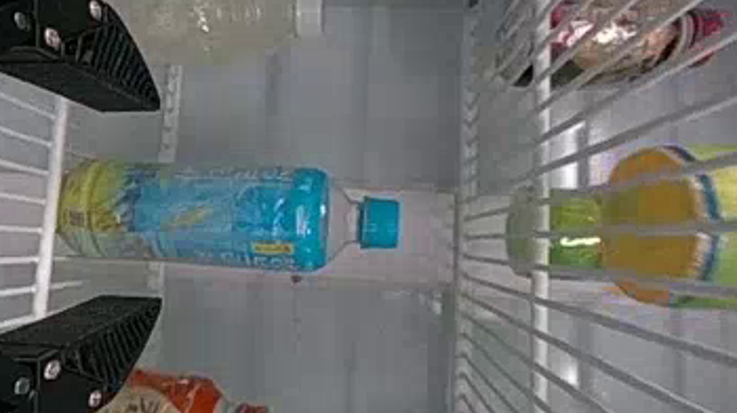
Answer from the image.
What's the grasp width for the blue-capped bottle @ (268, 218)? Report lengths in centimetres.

6

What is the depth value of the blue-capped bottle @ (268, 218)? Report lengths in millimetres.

255

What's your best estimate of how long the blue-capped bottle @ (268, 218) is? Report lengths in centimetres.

20

